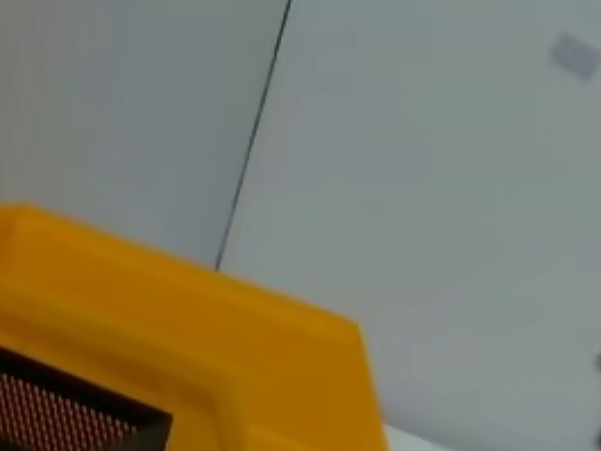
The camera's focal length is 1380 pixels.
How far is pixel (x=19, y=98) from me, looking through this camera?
66.7 cm
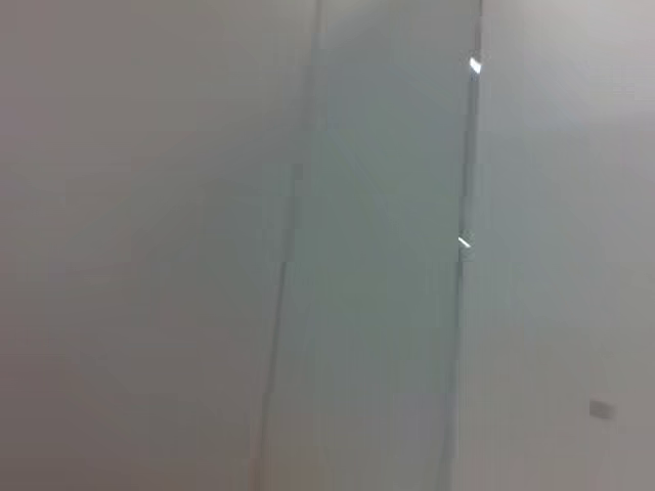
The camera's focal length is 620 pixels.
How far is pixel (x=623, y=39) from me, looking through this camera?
86.9 cm
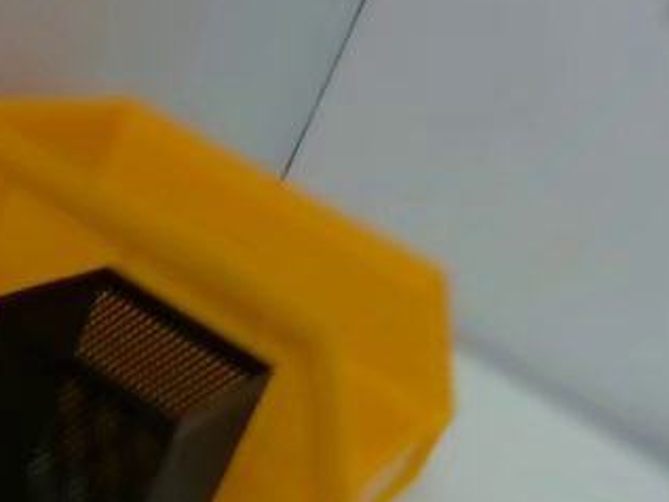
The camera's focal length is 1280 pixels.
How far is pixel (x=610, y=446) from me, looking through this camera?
81.6 cm
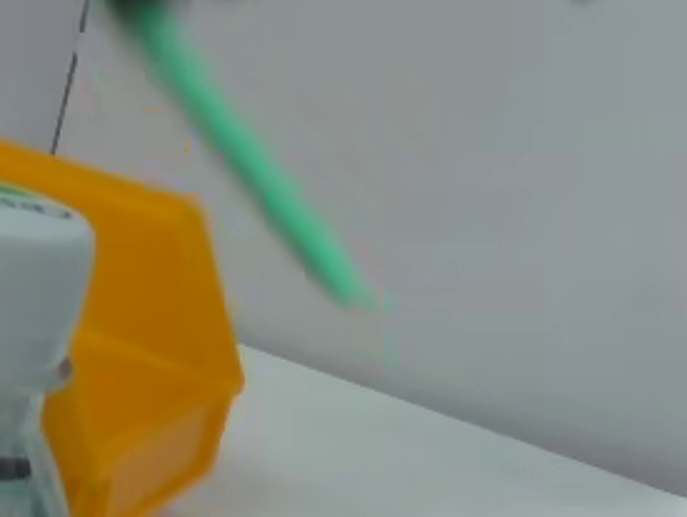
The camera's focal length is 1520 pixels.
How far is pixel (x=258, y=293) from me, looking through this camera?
86.0 cm
